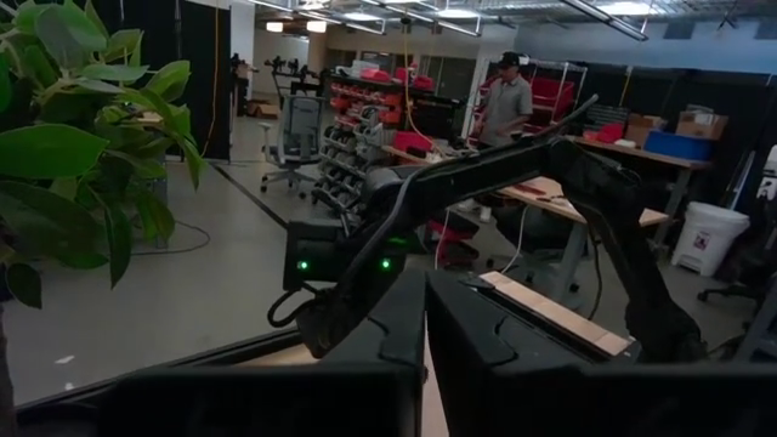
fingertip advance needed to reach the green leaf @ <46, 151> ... 0.07 m
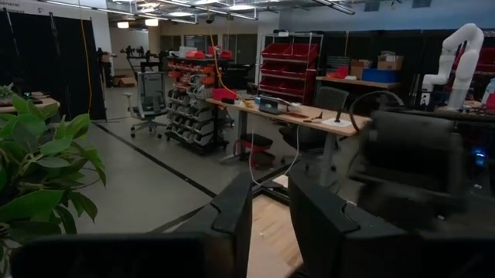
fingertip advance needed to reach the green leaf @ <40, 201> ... 0.09 m
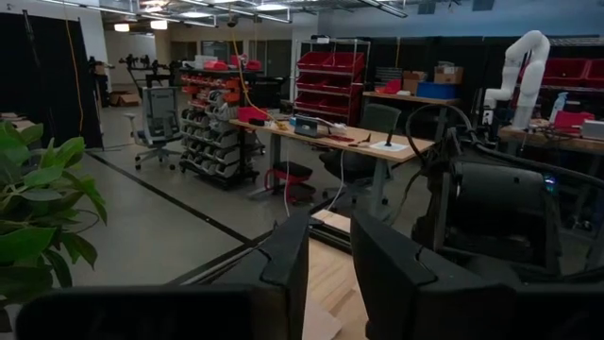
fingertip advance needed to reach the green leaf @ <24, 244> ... 0.09 m
